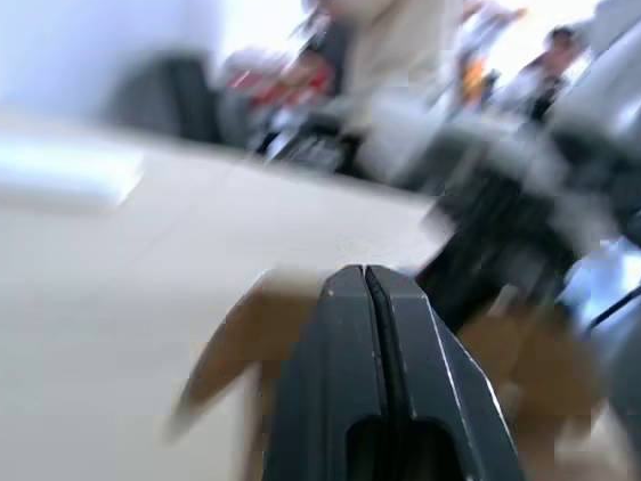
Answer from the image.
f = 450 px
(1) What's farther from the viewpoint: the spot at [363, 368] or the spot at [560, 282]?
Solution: The spot at [560, 282], by depth.
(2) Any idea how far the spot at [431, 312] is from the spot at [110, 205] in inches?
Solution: That's roughly 18 inches.
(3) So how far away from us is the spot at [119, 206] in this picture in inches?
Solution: That's 18 inches.
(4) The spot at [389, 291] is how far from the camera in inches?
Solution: The spot at [389, 291] sits about 3 inches away.
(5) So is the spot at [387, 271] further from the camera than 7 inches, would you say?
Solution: No
